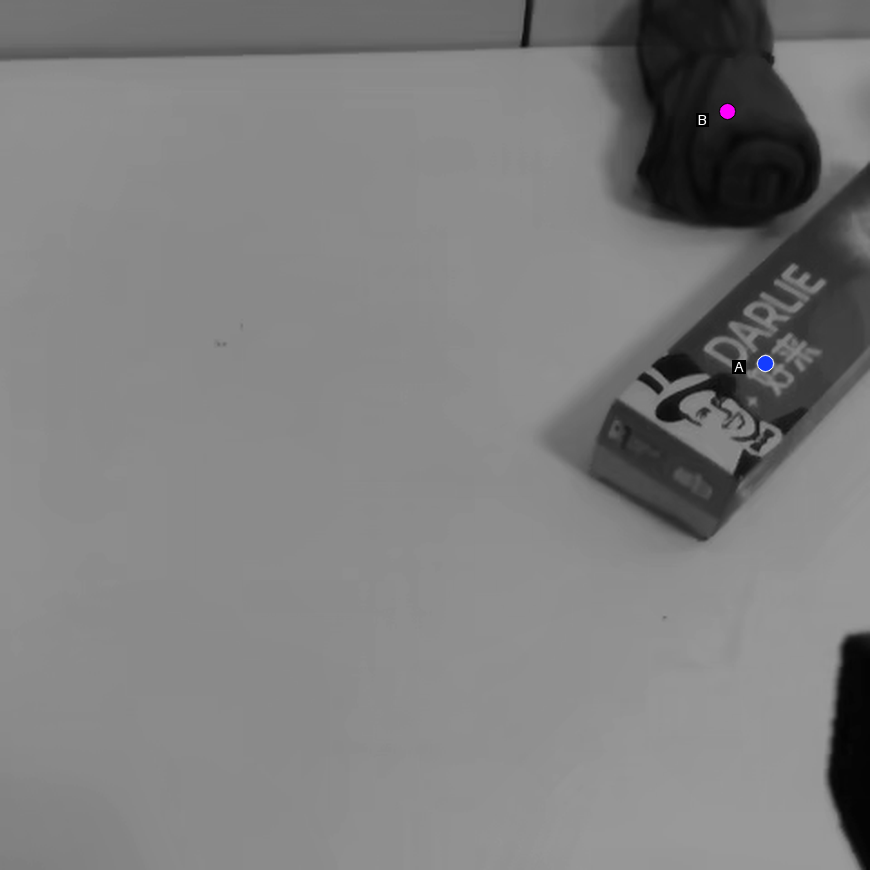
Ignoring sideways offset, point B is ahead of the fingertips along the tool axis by 41.6cm.
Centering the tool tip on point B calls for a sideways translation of 16.1cm to the right.
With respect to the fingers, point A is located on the right.
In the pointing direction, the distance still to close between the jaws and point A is 30.0cm.
